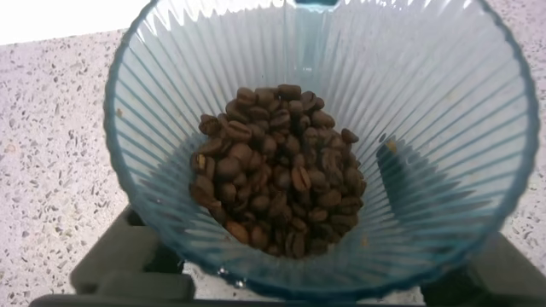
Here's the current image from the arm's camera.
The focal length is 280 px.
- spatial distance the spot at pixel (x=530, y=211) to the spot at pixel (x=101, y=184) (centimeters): 24.5
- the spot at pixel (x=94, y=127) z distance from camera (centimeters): 17.2
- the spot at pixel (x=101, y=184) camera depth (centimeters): 15.9
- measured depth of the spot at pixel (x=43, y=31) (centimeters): 19.8
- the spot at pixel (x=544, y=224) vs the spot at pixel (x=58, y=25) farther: spot at pixel (x=58, y=25)
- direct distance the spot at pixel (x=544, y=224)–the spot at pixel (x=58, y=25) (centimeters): 33.4
